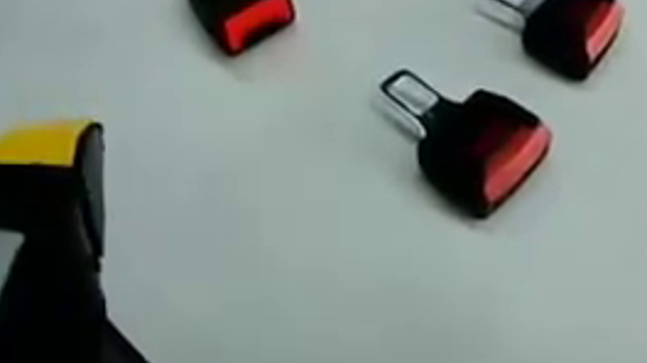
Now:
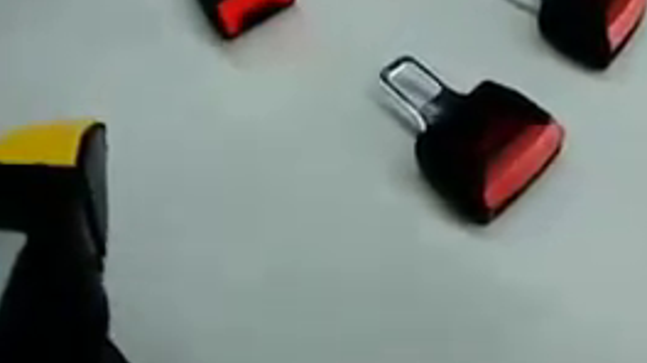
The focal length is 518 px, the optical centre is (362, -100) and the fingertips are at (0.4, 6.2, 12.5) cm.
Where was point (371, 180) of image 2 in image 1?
[372, 183]
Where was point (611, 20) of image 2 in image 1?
[589, 36]
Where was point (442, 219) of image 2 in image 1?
[442, 216]
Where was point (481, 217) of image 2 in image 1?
[480, 212]
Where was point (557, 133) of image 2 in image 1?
[545, 137]
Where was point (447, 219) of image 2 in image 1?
[447, 216]
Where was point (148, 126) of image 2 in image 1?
[150, 134]
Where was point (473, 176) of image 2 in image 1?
[473, 175]
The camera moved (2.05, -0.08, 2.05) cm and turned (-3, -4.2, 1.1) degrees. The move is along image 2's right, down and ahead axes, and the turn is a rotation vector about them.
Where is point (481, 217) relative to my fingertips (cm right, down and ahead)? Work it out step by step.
Same point in image 1: (480, 212)
Lens distortion: significant, but it mostly cancels in the depth
With the camera's turn undone = (480, 212) rotated by (3, 4.2, -1.1) degrees = (522, 179)
Disparity in x = 522 − 481 = 41 px
Pixels from centre = 522 − 362 = 160 px
Depth = (focal length × move right − pixels from centre × move ahead) / disparity = (518 × 2.05 − 160 × 2.05) / 41 = (1061.9 − 328) / 41 = 733.9 / 41 = 17.9 cm
Right of the camera ≈ 4.9 cm
Down from the camera ≈ 12.9 cm
From the fingertips = (right, down, depth) − fingertips = (4.9, 12.9, 17.9) − (0.4, 6.2, 12.5) = (4.5, 6.7, 5.4) cm
Is that point where the fingertips would close? no
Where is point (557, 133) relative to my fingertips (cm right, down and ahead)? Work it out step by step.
Same point in image 1: (545, 137)
Lens distortion: significant, but it mostly cancels in the depth
With the camera's turn undone = (545, 137) rotated by (3, 4.2, -1.1) degrees = (589, 107)
Disparity in x = 589 − 557 = 32 px
Pixels from centre = 589 − 362 = 227 px
Depth = (focal length × move right − pixels from centre × move ahead) / disparity = (518 × 2.05 − 227 × 2.05) / 32 = (1061.9 − 465.35) / 32 = 596.55 / 32 = 18.6 cm
Right of the camera ≈ 8.0 cm
Down from the camera ≈ 9.6 cm
From the fingertips = (right, down, depth) − fingertips = (8.0, 9.6, 18.6) − (0.4, 6.2, 12.5) = (7.6, 3.4, 6.1) cm
Is that point where the fingertips would close? no
